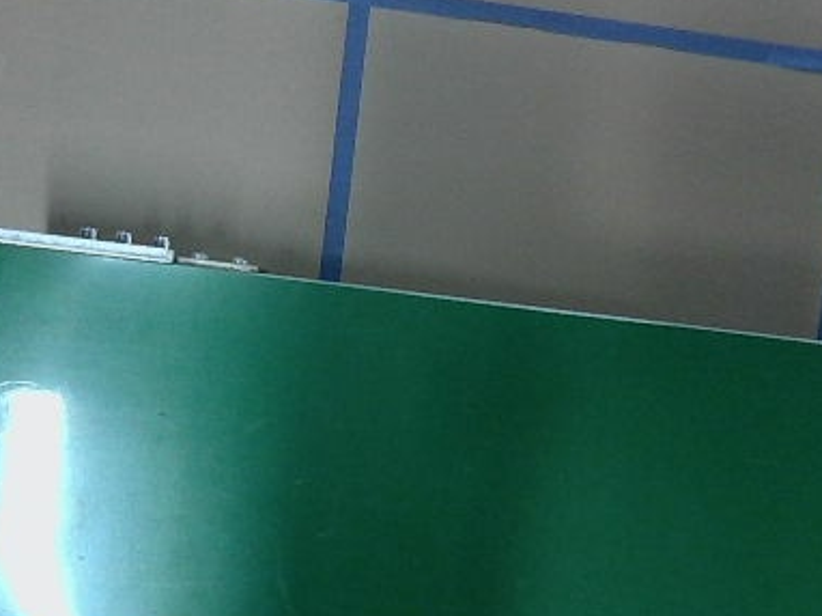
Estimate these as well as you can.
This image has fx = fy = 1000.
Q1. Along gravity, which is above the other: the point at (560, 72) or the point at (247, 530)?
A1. the point at (247, 530)

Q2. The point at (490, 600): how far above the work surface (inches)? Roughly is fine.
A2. around 3 in

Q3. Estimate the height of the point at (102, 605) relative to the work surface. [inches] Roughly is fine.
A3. around 3 in

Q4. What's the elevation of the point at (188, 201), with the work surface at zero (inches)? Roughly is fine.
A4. around 0 in

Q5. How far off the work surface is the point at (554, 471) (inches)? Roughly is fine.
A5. around 3 in

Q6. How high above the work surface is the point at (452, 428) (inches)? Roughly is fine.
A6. around 3 in

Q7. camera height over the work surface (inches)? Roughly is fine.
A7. around 18 in

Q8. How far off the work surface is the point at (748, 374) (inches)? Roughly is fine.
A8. around 3 in

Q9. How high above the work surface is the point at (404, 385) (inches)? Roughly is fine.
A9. around 3 in

